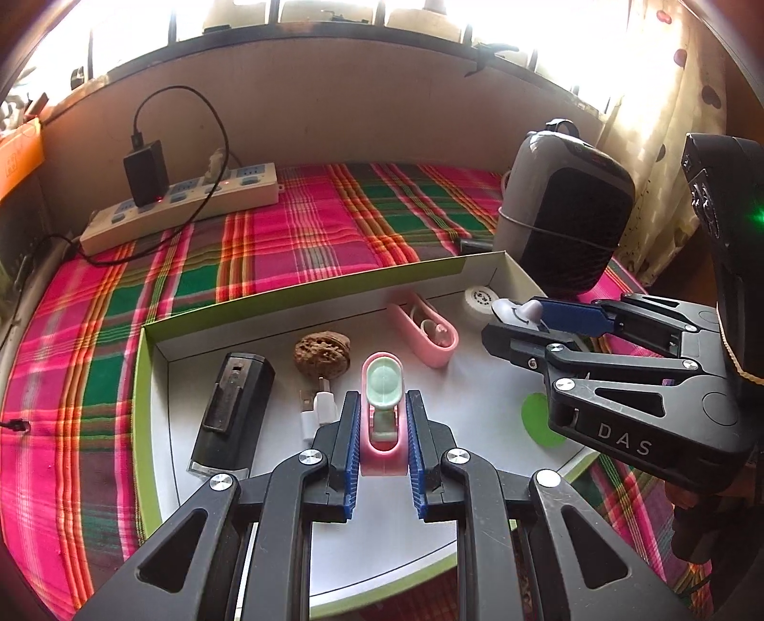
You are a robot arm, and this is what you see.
**Question:** Give me the width of the pink clip at <383, 458>, please.
**Answer:** 0.7 in.

**Question:** What would you say the width of the walnut at <322, 354> is?
**Answer:** 1.1 in.

**Question:** Across, is the pink-and-mint clip at <383, 395> bigger than 2 in?
**Answer:** No.

**Question:** What's the z-distance of the pink-and-mint clip at <383, 395> from the camera?
**Answer:** 4.3 in.

**Question:** The walnut at <322, 354> — depth?
**Answer:** 5.5 in.

